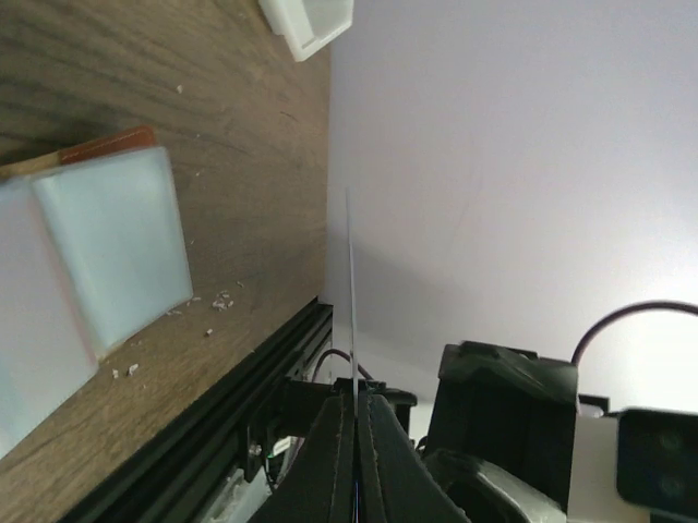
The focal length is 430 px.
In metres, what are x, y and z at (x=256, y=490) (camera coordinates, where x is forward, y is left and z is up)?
(0.444, 0.101, -0.237)

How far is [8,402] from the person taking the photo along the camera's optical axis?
162mm

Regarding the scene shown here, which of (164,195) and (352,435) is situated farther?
(164,195)

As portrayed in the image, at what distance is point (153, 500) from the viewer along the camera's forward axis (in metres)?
0.276

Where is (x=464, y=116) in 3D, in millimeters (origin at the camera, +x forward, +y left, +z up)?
(715, -186, 251)

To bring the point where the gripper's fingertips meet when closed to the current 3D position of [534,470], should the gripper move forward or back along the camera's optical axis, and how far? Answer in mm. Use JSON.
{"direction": "forward", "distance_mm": 102}

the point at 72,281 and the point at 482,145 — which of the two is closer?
the point at 72,281

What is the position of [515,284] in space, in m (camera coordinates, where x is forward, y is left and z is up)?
(0.733, -0.278, -0.034)

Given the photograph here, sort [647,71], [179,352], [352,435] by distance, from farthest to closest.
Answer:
[647,71] > [179,352] > [352,435]

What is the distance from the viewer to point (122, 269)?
21.1cm

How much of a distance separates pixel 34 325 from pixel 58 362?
0.072ft

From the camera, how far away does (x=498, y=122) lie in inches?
27.85

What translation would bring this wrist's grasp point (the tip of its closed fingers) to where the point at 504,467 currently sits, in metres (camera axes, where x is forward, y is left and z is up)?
(0.108, -0.072, -0.063)

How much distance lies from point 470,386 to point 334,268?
1.888 ft

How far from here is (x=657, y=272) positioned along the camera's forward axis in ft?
2.235

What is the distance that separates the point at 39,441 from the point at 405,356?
0.651 metres

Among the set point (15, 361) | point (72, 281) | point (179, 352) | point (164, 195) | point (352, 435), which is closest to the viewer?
point (352, 435)

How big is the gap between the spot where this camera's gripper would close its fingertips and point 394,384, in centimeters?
73.7

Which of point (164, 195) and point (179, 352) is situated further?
point (179, 352)

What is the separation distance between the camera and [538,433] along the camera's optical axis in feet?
0.668

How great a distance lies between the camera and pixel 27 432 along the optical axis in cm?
17.0

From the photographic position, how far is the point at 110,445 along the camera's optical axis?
0.236 metres

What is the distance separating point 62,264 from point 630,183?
2.484 feet

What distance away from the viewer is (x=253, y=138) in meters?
0.407

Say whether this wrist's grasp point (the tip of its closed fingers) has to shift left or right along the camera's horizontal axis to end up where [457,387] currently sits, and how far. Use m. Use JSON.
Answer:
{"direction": "right", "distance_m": 0.055}

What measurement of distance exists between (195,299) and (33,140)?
162mm

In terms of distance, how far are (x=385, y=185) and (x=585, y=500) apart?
24.34 inches
